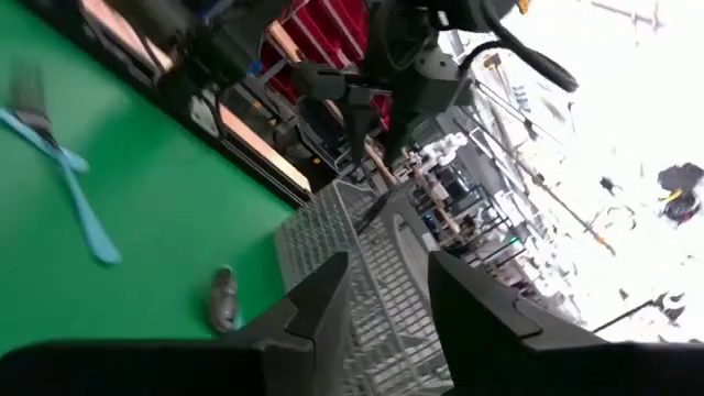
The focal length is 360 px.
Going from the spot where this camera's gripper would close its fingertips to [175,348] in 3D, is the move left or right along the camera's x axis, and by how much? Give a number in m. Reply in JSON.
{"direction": "left", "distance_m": 0.027}

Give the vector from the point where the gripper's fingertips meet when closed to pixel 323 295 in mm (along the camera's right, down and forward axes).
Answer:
(-16, 1, -37)

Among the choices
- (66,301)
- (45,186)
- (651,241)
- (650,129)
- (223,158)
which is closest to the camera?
(66,301)

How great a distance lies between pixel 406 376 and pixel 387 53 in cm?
31.2

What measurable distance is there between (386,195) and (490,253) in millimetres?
4544

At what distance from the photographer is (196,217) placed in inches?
16.95

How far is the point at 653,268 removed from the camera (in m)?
3.89

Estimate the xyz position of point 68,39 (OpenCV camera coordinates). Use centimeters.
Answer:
(-33.6, -19.0, 41.4)

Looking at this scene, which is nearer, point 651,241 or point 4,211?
point 4,211

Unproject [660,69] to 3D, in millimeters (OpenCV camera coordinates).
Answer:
(2564, -1079, 2919)

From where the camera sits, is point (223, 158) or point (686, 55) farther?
point (686, 55)

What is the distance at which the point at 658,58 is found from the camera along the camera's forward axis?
2873 mm

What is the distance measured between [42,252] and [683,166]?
4.76 meters

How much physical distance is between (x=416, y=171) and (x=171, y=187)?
341.4 centimetres

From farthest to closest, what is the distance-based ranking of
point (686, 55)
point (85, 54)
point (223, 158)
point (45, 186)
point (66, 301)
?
point (686, 55) → point (223, 158) → point (85, 54) → point (45, 186) → point (66, 301)

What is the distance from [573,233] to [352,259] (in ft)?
15.73

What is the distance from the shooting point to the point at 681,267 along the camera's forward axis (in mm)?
3736

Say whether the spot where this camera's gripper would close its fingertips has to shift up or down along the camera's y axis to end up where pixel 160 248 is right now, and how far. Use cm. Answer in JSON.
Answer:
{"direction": "down", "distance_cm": 3.0}

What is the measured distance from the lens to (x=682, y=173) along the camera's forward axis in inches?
137.52

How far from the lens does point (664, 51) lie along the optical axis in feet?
9.19

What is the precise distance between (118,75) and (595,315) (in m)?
5.14

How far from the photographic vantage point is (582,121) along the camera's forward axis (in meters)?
3.92

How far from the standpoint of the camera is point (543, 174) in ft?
14.54

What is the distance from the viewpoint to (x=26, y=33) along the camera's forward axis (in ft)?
1.21

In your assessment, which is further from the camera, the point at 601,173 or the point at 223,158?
the point at 601,173

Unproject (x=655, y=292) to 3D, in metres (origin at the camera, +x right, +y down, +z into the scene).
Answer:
(3.376, 1.033, 3.909)

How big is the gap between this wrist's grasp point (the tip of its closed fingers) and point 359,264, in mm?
345
